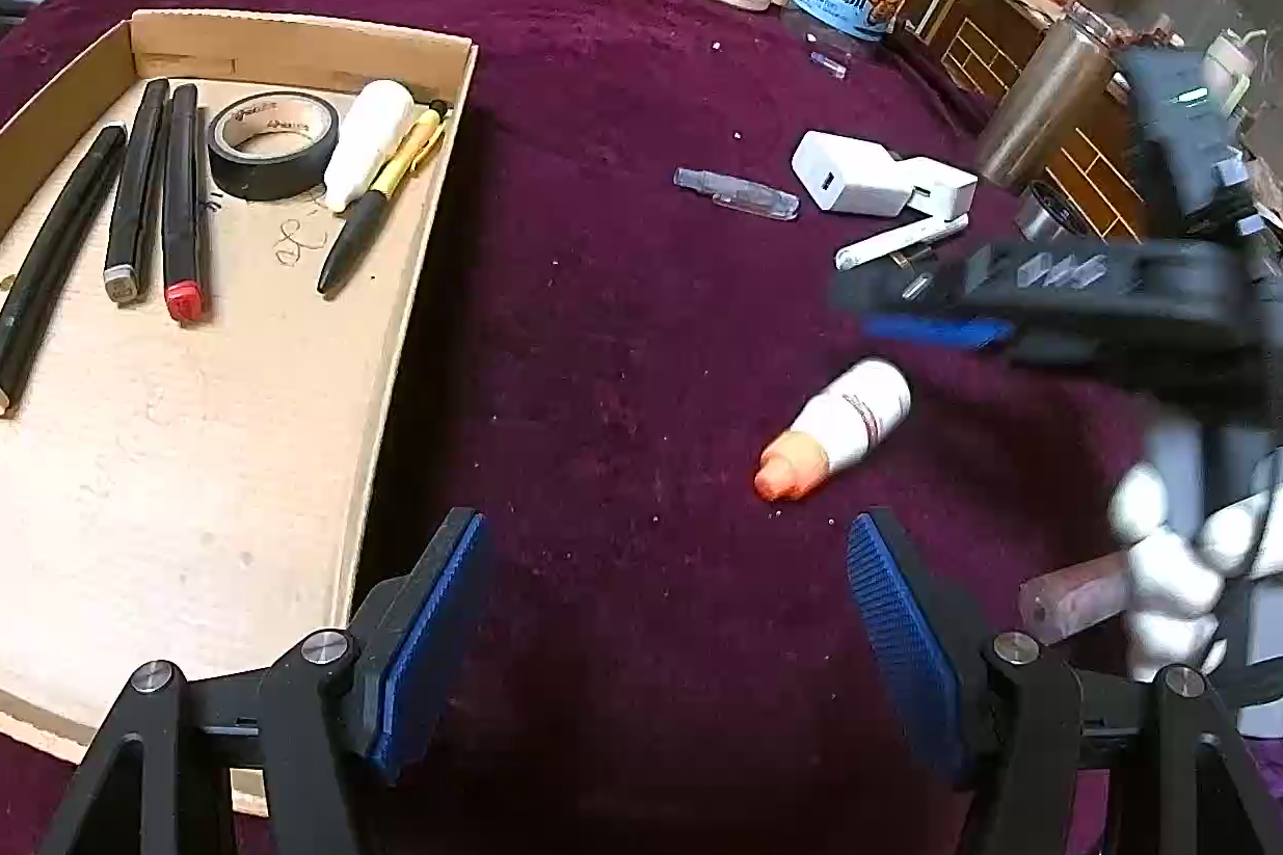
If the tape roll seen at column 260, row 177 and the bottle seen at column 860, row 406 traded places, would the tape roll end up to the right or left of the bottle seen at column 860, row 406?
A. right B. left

A

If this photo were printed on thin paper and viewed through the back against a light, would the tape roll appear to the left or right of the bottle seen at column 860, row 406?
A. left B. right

B

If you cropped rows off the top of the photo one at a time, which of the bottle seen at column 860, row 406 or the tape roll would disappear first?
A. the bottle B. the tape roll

B

